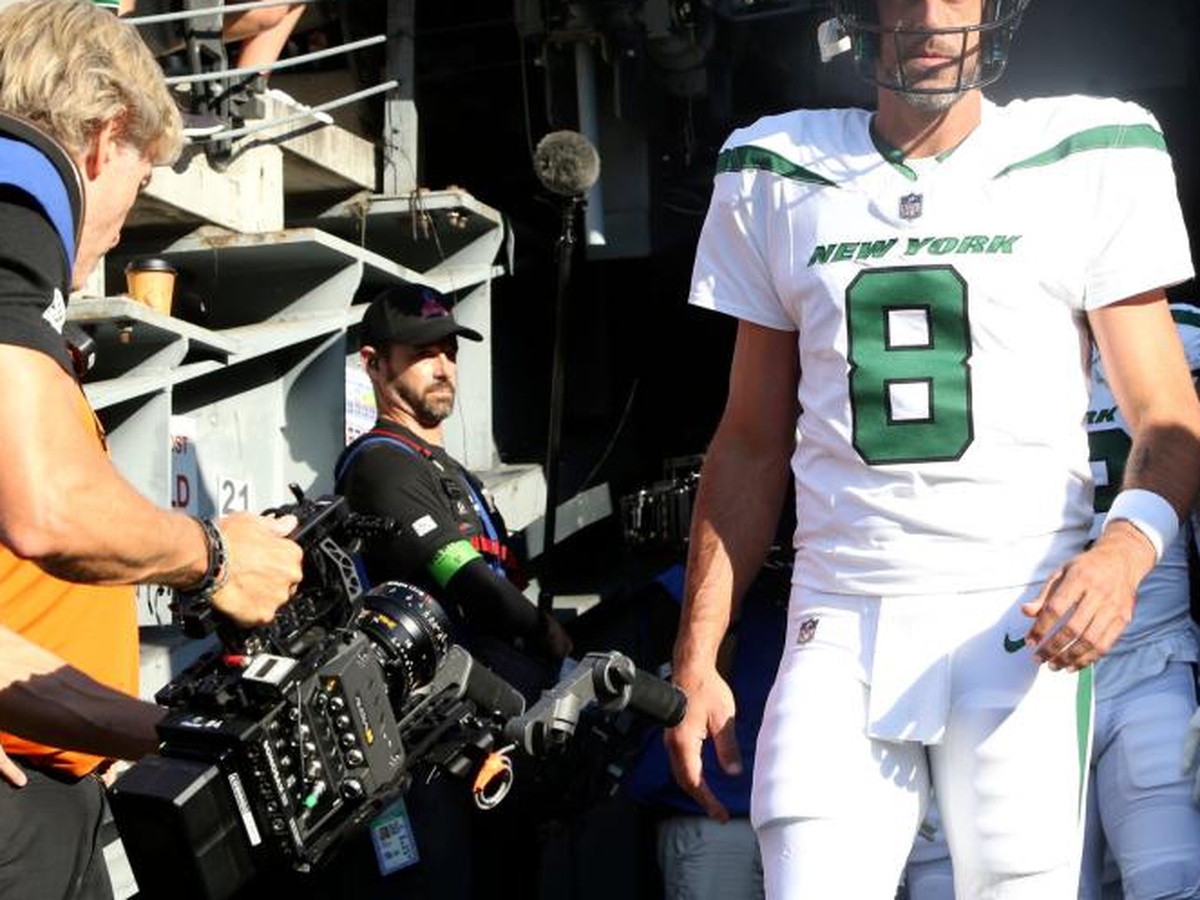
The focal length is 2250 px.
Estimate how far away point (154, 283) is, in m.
5.930
